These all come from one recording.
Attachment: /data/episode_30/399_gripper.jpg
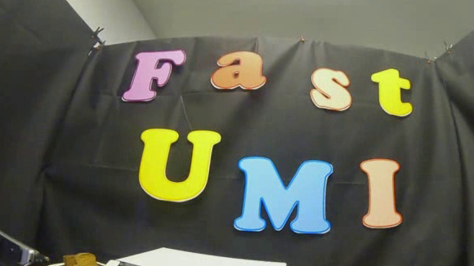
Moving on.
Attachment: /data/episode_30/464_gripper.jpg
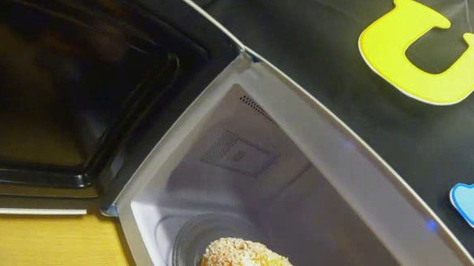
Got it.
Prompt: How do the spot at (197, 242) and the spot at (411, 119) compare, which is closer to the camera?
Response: The spot at (197, 242).

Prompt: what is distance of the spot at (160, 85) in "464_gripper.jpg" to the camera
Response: Approximately 19.5 cm.

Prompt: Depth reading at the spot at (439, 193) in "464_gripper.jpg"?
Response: Approximately 34.4 cm.

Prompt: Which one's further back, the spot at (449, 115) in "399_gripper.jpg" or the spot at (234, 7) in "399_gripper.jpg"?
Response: The spot at (234, 7) in "399_gripper.jpg".

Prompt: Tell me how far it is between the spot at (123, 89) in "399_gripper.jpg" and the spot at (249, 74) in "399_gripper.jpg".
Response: Approximately 58.7 cm.

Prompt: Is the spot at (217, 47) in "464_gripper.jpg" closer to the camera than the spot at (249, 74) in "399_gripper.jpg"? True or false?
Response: True.

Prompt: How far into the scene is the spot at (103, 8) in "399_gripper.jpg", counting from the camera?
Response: Approximately 193.1 cm.

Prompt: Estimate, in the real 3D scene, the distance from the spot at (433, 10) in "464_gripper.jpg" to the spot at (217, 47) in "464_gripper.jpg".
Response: Approximately 64.4 cm.

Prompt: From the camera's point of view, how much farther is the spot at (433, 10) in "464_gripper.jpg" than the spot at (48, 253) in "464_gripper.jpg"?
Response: Approximately 29.9 cm.

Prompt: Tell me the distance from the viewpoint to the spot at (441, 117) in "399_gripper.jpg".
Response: Approximately 84.2 cm.

